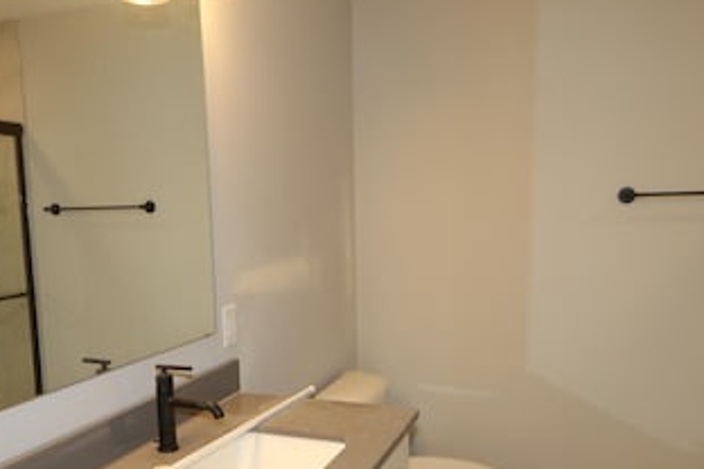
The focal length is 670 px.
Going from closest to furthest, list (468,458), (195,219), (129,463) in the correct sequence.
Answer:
(129,463) < (195,219) < (468,458)

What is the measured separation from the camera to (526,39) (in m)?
2.70

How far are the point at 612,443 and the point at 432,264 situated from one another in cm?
101

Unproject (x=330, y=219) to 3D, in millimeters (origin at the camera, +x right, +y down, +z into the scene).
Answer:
(-88, -46, 2652)

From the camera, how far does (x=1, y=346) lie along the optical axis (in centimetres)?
125

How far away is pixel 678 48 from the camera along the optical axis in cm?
253

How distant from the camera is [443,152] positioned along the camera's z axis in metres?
2.82

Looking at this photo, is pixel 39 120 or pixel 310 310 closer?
pixel 39 120

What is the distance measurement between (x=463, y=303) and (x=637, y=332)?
67 cm

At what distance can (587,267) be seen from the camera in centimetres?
266

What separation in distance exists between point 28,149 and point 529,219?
1.92 m

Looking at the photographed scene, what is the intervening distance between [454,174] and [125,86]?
152cm

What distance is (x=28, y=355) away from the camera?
1.31m

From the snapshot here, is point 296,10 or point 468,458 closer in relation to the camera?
point 296,10

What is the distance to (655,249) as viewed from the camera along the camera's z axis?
2579 mm

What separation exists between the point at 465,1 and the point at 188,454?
209 centimetres

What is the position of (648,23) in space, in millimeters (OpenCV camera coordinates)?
(1062, -743, 2561)

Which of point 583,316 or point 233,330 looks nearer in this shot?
point 233,330

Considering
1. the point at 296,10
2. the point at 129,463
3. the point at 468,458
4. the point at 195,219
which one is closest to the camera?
the point at 129,463

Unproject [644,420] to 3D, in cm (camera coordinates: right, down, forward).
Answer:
(114, 74, 261)

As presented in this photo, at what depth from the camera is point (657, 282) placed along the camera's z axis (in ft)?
8.47

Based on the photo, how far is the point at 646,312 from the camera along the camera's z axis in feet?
8.51

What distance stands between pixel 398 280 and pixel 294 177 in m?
0.79
